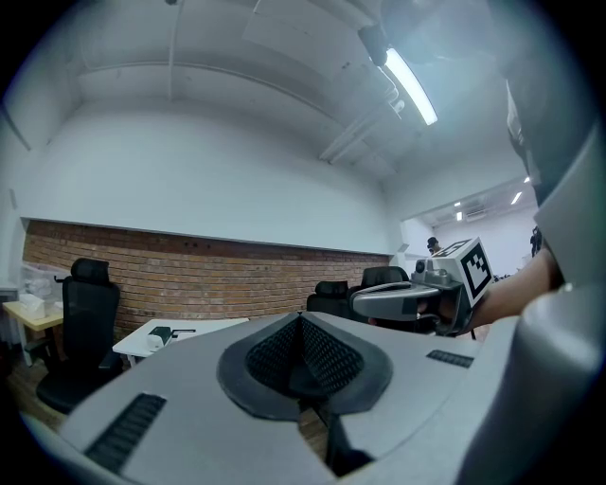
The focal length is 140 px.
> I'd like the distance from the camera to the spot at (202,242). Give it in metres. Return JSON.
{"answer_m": 1.090}
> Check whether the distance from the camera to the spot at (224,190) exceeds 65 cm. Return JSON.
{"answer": true}
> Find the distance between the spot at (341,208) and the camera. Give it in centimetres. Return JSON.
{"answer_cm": 193.6}
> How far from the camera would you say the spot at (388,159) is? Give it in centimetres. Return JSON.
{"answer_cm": 238.4}
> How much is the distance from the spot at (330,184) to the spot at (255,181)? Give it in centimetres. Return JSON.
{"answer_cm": 110.3}
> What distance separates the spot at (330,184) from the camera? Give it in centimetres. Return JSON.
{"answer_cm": 193.6}
